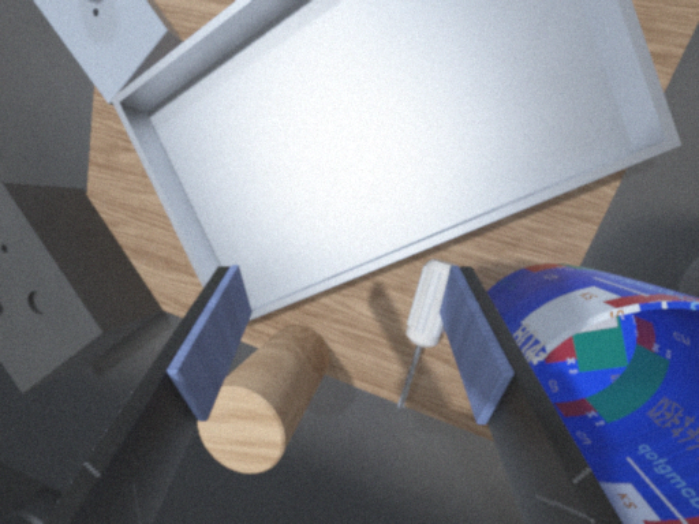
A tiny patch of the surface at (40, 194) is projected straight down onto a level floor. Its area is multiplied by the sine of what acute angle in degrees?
about 0°
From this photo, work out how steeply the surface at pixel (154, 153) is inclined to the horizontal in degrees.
about 90°
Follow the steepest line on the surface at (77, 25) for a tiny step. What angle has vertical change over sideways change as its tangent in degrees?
about 0°
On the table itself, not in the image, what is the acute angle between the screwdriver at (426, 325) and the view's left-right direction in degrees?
about 77°
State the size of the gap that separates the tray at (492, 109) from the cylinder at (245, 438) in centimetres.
about 2 centimeters
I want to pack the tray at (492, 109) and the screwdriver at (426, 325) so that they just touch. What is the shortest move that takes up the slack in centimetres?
about 1 centimeter
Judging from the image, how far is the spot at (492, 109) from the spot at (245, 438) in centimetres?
about 23 centimeters
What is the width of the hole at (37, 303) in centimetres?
about 2 centimeters
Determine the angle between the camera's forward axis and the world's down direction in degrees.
about 15°
